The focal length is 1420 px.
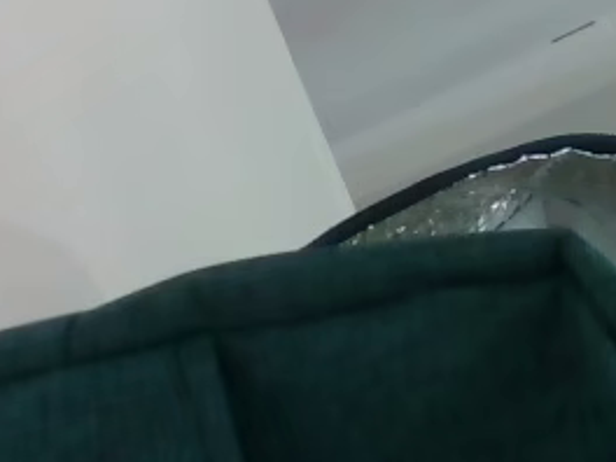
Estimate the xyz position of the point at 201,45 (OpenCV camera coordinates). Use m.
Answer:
(-0.049, -0.086, 0.676)

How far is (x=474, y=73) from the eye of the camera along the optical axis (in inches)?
48.32

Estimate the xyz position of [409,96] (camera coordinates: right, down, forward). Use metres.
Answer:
(0.087, -0.116, 1.230)

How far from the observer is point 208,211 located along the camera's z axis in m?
0.60

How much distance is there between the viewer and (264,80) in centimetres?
74.7

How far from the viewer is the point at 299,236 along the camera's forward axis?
0.70 metres

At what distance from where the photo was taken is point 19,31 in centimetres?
50.6

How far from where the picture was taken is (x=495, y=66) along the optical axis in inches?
48.29

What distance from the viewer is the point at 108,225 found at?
50.8cm

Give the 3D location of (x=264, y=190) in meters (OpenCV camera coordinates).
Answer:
(-0.020, -0.019, 0.679)

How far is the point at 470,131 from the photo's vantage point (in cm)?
145.4

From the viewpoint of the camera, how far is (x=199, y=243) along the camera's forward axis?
22.82 inches
